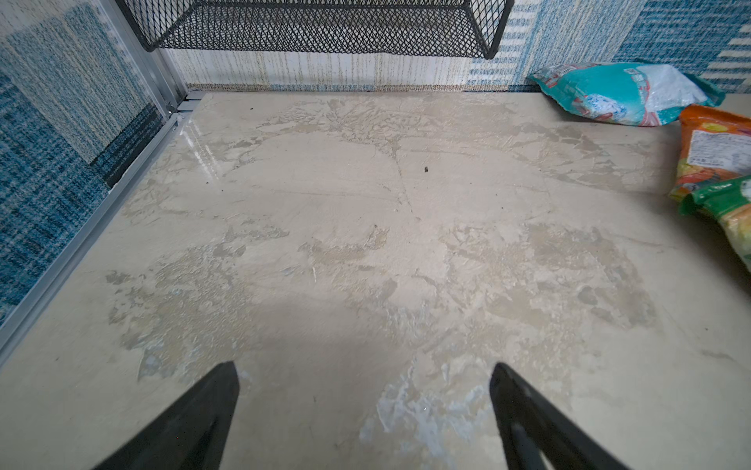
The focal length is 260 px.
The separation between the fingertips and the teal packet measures 39 cm.
